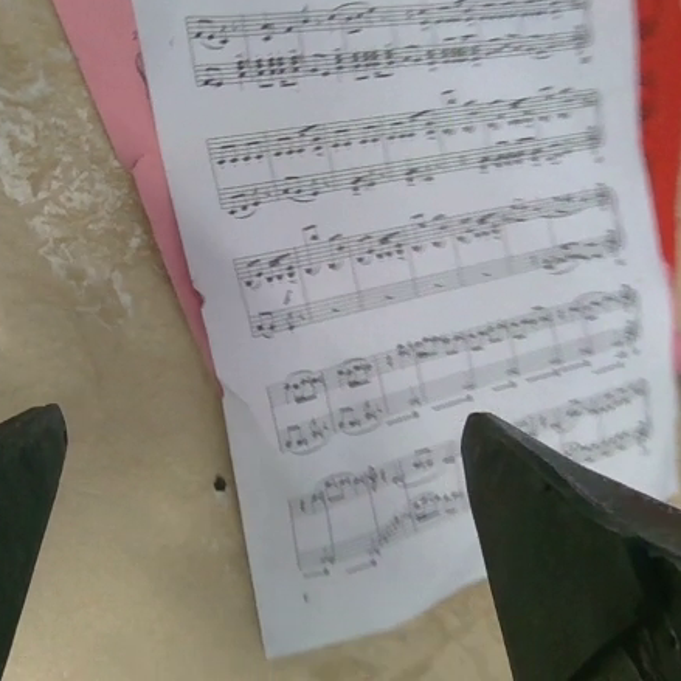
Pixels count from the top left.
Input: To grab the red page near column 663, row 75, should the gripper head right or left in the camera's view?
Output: Right
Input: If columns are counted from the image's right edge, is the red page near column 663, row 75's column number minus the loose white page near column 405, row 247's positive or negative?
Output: Negative
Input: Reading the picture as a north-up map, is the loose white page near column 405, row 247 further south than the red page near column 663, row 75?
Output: Yes
